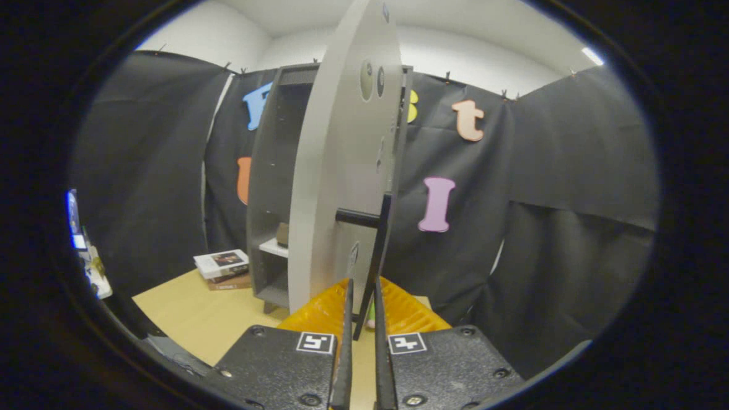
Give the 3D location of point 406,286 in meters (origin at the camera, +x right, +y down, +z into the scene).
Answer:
(0.244, 0.534, 1.059)

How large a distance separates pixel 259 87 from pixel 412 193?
1207 mm

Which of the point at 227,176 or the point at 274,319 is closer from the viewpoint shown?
the point at 274,319

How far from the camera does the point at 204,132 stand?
0.915m

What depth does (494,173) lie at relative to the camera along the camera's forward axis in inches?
36.59

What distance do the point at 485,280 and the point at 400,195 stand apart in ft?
2.604

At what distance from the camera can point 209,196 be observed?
1.039 m

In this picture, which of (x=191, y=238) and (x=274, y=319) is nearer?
(x=274, y=319)

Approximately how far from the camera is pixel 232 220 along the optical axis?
102.7 centimetres

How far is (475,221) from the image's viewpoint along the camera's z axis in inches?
37.97

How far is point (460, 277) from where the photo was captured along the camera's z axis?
1.009 metres

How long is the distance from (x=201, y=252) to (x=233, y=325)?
2.808ft

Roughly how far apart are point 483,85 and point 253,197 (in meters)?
1.423

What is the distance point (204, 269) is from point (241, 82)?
1.349 metres

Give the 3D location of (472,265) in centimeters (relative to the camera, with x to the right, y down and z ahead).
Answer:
(61.4, 39.1, 98.8)

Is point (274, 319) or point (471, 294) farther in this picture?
point (471, 294)

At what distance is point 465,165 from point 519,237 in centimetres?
52.4

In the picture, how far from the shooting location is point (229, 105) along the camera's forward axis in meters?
0.972

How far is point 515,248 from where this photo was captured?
0.824 m

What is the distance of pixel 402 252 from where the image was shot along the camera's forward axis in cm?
101.9

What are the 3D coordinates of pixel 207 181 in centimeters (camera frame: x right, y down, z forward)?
(-101.6, -17.6, 101.9)
